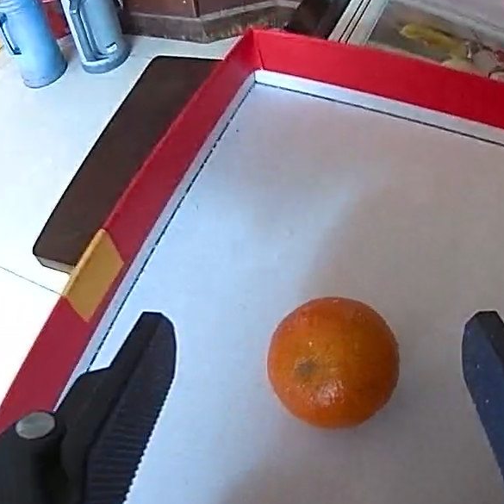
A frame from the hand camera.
I'd like to know which is nearer the camera: the orange or the red-rimmed tray. -> The orange is closest.
open gripper how much for the orange in centimeters? -> Approximately 3 centimeters.
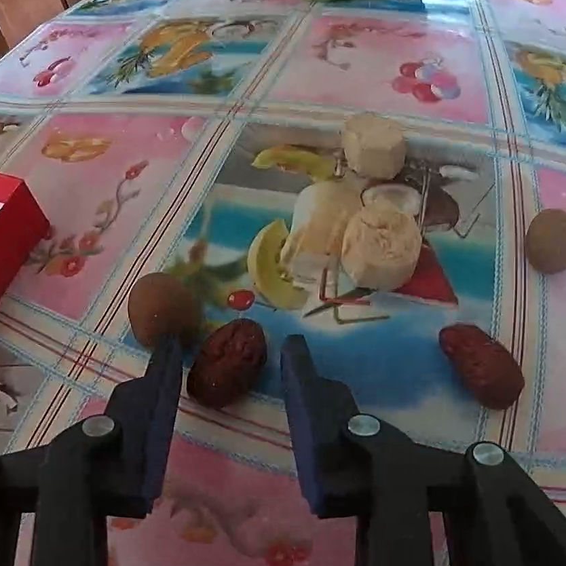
open gripper how much for the red date in centimeters? -> Approximately 2 centimeters.
